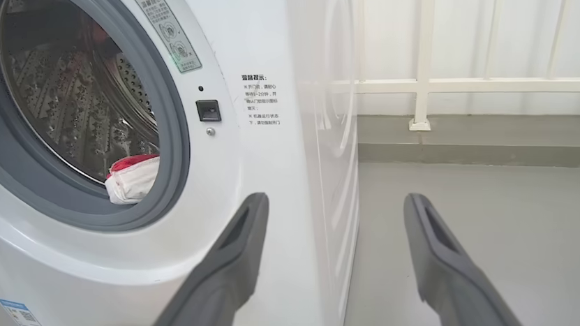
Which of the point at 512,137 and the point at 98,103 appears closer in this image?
the point at 98,103

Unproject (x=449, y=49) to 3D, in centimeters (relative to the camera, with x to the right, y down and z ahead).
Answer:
(50.6, -36.4, 102.8)

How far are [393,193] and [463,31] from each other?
0.56m

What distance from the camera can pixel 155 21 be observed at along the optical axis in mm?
302

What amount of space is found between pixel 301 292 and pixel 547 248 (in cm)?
61.2

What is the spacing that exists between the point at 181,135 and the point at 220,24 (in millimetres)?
134

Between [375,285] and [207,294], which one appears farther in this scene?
[375,285]

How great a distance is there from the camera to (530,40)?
952 millimetres

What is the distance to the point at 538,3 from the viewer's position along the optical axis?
89.7cm

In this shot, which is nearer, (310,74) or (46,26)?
(310,74)

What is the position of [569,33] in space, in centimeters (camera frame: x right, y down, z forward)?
(84.0, -38.9, 91.5)

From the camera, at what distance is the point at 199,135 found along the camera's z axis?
1.159 ft

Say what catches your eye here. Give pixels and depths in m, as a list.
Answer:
- white railing (507, 85): 0.974 m

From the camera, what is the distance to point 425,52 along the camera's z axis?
3.210ft

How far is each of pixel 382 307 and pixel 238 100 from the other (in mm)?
517

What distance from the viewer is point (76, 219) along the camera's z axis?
1.572 feet

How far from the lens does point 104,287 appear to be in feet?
1.65

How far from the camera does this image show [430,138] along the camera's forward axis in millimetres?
1072
